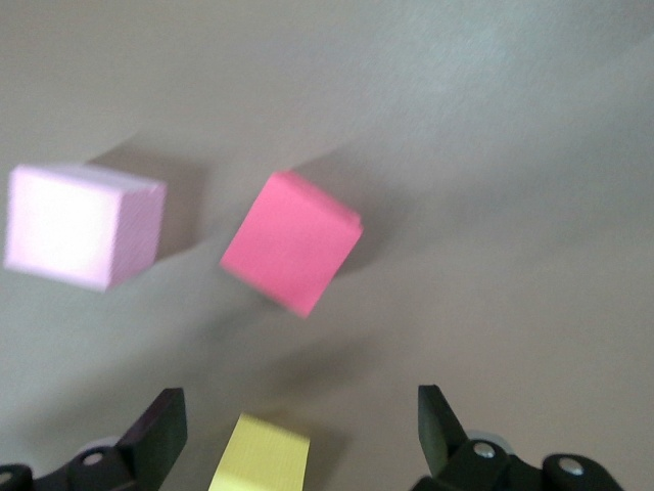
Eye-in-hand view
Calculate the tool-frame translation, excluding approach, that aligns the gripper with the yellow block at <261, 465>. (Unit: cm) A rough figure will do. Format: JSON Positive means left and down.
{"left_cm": 4, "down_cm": 11}

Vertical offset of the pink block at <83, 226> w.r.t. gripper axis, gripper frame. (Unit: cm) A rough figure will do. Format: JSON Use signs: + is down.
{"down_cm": -6}

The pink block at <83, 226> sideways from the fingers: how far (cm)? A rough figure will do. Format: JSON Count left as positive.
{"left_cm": 13}

